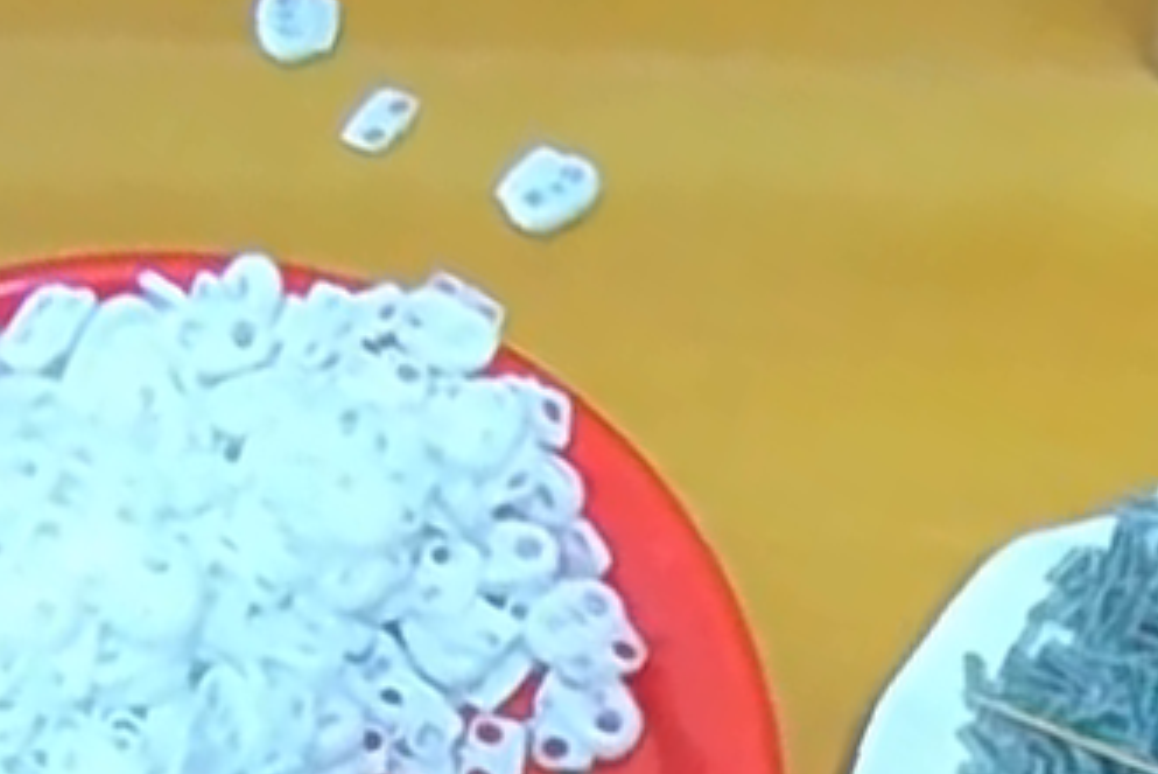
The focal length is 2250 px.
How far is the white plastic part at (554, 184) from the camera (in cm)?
50.7
